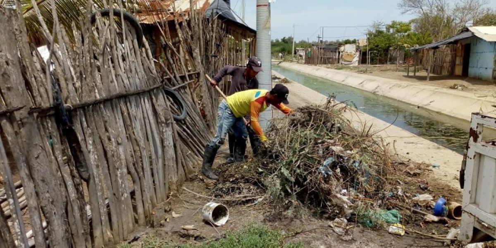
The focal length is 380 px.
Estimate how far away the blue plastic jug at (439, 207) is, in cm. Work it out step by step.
Opposite edges: (440, 196), (439, 216)
Actual size ≈ 21.6 cm
Size in the image = √((440 - 439)² + (216 - 196)²) = 20 px
Depth = focal length × actual size / size in the image = 380 × 21.6 / 20 = 410.4 cm
